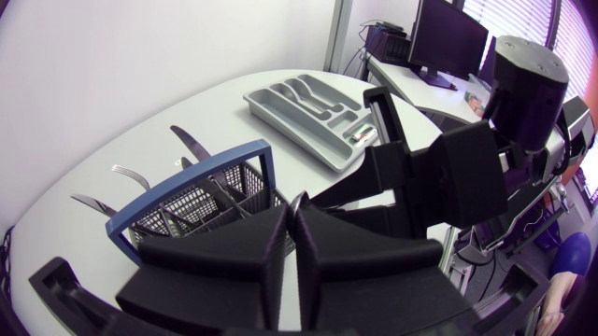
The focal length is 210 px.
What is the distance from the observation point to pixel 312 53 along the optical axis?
3.730 feet

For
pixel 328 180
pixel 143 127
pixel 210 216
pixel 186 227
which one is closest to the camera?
pixel 186 227

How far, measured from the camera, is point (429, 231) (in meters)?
0.384

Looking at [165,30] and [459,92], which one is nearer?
[165,30]

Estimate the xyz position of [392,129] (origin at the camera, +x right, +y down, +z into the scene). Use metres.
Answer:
(0.075, -0.017, 0.141)

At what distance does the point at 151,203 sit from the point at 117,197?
1.182 ft

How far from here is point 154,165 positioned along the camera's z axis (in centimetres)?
45.5

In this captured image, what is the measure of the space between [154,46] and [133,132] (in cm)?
27.7

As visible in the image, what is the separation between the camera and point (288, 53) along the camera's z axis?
99.1cm

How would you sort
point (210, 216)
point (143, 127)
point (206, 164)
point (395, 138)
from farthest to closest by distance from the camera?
point (143, 127), point (210, 216), point (206, 164), point (395, 138)

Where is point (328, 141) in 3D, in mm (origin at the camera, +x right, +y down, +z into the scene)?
(101, -29, 554)

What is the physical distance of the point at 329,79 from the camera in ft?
2.809

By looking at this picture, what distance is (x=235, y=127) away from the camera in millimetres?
582

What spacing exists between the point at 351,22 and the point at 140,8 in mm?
1308

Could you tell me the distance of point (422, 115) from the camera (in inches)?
29.45

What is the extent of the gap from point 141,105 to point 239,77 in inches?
16.85

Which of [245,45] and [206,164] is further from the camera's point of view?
[245,45]

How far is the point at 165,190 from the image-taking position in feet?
0.558

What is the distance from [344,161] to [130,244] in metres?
0.477

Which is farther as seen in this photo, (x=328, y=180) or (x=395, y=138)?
(x=328, y=180)

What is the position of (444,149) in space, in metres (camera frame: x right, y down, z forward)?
(0.069, -0.001, 0.077)

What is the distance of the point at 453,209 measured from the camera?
0.075 metres

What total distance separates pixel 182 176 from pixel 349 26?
1.485 metres
